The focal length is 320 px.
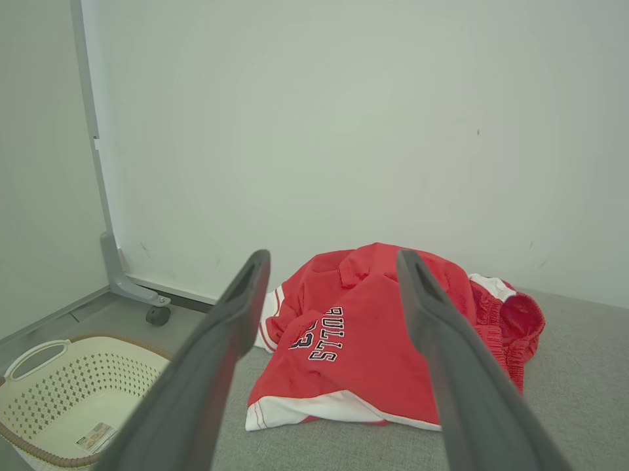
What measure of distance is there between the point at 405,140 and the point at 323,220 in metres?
0.248

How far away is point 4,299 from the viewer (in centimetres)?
73.6

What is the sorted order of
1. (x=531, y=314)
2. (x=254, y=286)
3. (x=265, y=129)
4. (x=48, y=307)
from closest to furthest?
(x=254, y=286)
(x=531, y=314)
(x=265, y=129)
(x=48, y=307)

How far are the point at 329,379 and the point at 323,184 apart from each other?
18.55 inches

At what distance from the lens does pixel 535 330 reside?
341mm

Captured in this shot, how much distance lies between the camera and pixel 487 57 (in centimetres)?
51.9

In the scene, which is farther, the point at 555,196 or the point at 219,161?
the point at 219,161

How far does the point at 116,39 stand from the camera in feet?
2.397

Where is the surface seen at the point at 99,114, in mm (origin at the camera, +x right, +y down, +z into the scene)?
(-556, -313, 831)

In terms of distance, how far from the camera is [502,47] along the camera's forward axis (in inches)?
19.91

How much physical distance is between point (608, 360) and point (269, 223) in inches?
25.63

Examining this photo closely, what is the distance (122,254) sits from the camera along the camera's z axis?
3.309 feet

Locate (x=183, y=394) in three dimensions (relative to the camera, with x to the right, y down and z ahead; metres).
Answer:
(-0.025, 0.031, 0.063)

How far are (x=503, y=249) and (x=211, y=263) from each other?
722 millimetres

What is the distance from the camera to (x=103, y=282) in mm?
988

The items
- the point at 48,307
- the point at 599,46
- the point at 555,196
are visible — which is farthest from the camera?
the point at 48,307

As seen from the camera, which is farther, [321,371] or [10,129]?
[10,129]

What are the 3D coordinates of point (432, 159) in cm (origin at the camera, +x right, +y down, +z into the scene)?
(23.1, -14.7, 60.9)

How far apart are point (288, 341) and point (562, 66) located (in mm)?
605

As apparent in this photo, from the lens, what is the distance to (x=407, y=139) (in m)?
0.610

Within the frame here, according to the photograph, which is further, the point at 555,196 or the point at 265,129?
the point at 265,129

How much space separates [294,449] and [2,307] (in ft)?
2.753

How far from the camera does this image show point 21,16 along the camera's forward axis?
0.600m
